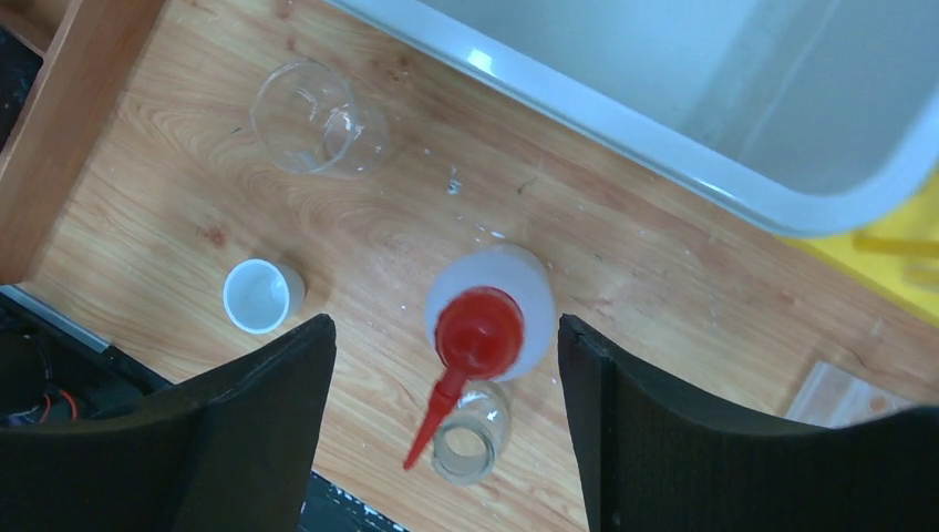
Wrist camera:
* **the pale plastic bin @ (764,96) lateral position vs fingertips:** right 0.16 meters
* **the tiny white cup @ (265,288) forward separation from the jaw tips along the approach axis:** 0.11 meters
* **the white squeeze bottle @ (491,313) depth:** 0.17 meters
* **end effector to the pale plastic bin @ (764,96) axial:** 0.14 meters
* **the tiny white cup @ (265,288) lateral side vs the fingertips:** left
